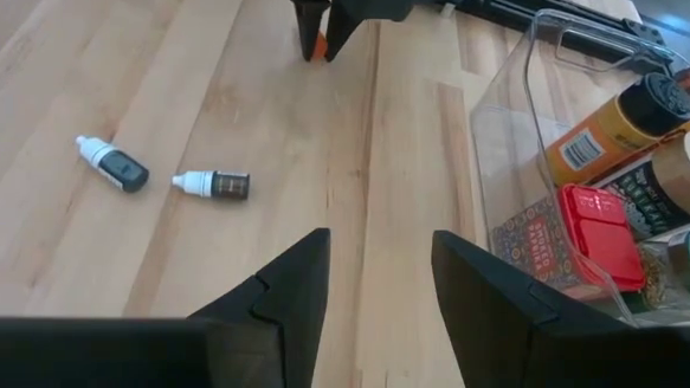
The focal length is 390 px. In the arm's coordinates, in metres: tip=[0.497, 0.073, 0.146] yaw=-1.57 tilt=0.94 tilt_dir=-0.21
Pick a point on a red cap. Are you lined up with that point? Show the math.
Red cap: at (594, 215)
Where the gripper would land if lowered straight down: (301, 333)
Gap right in the image ≈ 0.164 m
Gap up in the image ≈ 0.063 m
Image right, in the arm's axes = (cos(yaw), sin(yaw)) = (cos(-1.57), sin(-1.57)) = (0.001, -1.000)
Image up, in the arm's axes = (-sin(yaw), cos(yaw)) = (1.000, 0.001)
Move = gap right × image right + gap up × image up = 0.164 × (0.001, -1.000) + 0.063 × (1.000, 0.001) = (0.063, -0.164) m
Target = tip + move = (0.497, 0.073) + (0.063, -0.164) = (0.560, -0.091) m
Distance to move = √(0.063² + (-0.164)²) = 0.176 m
Lined up (within 0.02 m)? 0.176 ≥ 0.02, so no
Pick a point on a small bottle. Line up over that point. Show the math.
Small bottle: at (117, 167)
Where the gripper would land if lowered straight down: (301, 333)
Gap right in the image ≈ -0.125 m
Gap up in the image ≈ 0.087 m
Image right, in the arm's axes = (cos(yaw), sin(yaw)) = (cos(-1.57), sin(-1.57)) = (0.001, -1.000)
Image up, in the arm's axes = (-sin(yaw), cos(yaw)) = (1.000, 0.001)
Move = gap right × image right + gap up × image up = -0.125 × (0.001, -1.000) + 0.087 × (1.000, 0.001) = (0.087, 0.125) m
Target = tip + move = (0.497, 0.073) + (0.087, 0.125) = (0.584, 0.198) m
Distance to move = √(0.087² + 0.125²) = 0.152 m
Lined up to begin with (within 0.02 m)? 0.152 ≥ 0.02, so no
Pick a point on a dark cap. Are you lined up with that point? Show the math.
Dark cap: at (657, 104)
Where the gripper would land if lowered straight down: (301, 333)
Gap right in the image ≈ 0.225 m
Gap up in the image ≈ 0.146 m
Image right, in the arm's axes = (cos(yaw), sin(yaw)) = (cos(-1.57), sin(-1.57)) = (0.001, -1.000)
Image up, in the arm's axes = (-sin(yaw), cos(yaw)) = (1.000, 0.001)
Move = gap right × image right + gap up × image up = 0.225 × (0.001, -1.000) + 0.146 × (1.000, 0.001) = (0.146, -0.225) m
Target = tip + move = (0.497, 0.073) + (0.146, -0.225) = (0.643, -0.152) m
Distance to move = √(0.146² + (-0.225)²) = 0.268 m
Lined up (within 0.02 m)? 0.268 ≥ 0.02, so no
